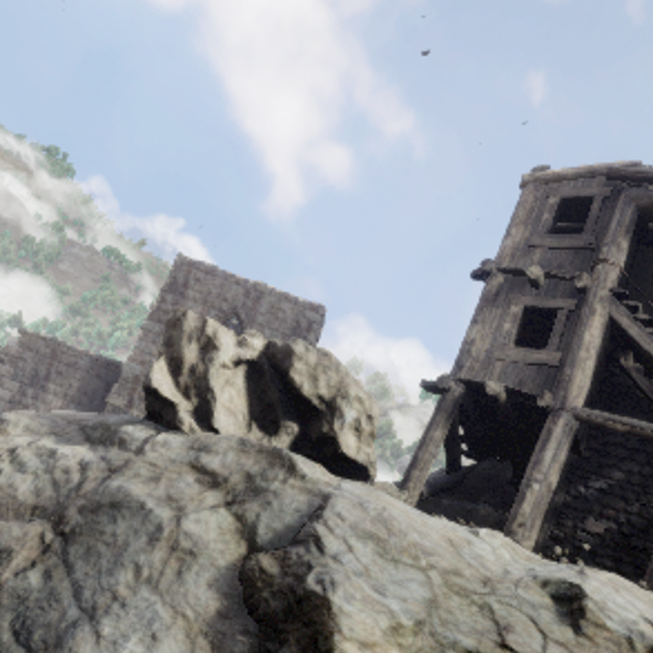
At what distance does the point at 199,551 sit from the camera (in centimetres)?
832

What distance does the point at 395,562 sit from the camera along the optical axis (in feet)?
25.3

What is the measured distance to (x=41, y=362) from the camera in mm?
27248

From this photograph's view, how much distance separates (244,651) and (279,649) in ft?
1.48

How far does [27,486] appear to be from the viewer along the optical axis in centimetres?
1094

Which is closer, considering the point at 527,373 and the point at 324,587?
the point at 324,587

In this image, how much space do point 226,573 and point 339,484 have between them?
1.88m

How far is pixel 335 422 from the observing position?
10502 mm

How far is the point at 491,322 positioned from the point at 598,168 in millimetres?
4262

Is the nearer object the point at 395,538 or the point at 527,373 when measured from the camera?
the point at 395,538

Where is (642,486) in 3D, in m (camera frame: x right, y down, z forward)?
(6.39, 3.29, 14.29)

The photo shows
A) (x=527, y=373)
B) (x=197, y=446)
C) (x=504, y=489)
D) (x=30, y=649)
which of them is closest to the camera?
(x=30, y=649)

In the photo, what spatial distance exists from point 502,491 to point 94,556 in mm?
9511

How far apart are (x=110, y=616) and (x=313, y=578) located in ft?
8.20

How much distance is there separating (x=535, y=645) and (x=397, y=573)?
1623 mm

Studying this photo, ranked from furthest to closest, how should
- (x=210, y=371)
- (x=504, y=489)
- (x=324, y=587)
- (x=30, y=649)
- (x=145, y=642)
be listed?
(x=504, y=489) → (x=210, y=371) → (x=30, y=649) → (x=145, y=642) → (x=324, y=587)

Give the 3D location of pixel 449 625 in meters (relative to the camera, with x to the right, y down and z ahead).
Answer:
(1.32, 3.25, 7.50)

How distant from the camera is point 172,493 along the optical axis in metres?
9.31

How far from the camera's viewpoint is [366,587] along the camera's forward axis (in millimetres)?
7085

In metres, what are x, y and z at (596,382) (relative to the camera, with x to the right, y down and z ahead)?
(5.80, 1.26, 15.38)

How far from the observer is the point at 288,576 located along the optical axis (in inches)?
292

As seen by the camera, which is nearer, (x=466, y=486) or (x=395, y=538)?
(x=395, y=538)

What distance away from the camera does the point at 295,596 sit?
23.4ft
